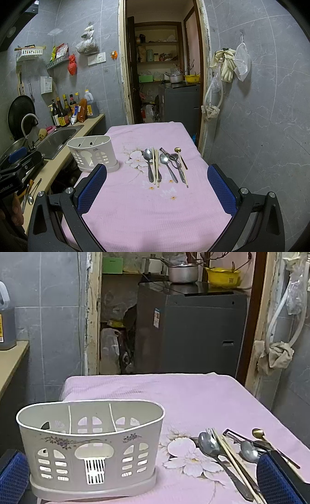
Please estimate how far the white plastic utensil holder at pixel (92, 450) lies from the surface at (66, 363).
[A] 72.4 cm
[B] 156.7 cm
A
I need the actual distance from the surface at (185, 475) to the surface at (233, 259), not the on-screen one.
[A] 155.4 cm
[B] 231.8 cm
A
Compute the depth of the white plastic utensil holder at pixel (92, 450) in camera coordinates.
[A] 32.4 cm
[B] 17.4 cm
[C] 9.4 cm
A
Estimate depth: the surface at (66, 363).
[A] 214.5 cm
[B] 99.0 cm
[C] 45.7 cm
B
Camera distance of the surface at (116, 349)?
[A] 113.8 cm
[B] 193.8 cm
B
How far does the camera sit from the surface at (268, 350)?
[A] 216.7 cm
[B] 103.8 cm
B
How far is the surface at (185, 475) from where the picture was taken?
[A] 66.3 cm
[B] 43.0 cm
B
